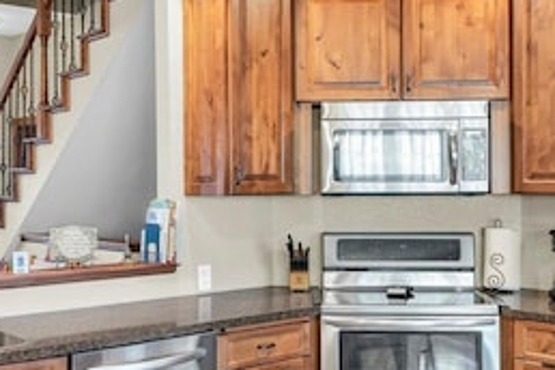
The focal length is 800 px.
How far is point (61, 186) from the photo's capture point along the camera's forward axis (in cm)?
546

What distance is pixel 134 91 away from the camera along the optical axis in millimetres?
5023

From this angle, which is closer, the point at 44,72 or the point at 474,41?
the point at 474,41

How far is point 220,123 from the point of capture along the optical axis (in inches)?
137

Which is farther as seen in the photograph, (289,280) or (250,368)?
(289,280)

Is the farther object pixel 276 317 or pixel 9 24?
pixel 9 24

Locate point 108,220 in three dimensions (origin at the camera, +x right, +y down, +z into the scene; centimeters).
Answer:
(-126, 26, 595)

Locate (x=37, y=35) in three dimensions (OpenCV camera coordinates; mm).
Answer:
(-1646, -1027, 5485)

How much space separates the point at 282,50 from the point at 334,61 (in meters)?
0.24

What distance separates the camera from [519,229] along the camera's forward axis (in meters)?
3.91

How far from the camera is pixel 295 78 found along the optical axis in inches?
145

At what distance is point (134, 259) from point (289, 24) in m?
1.34

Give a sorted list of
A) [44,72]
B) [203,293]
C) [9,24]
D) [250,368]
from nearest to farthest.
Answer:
[250,368] < [203,293] < [44,72] < [9,24]

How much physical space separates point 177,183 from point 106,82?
1523mm

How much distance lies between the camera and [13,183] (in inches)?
221

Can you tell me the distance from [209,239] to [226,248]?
0.37 feet

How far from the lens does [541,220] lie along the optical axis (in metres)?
3.86

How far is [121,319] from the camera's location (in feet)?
9.80

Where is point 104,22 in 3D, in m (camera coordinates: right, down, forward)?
(-1.02, -0.96, 4.72)

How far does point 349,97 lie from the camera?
365 centimetres

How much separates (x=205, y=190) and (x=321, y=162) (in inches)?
23.5

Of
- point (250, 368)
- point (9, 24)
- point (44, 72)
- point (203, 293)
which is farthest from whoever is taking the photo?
point (9, 24)

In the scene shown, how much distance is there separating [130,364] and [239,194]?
3.33ft
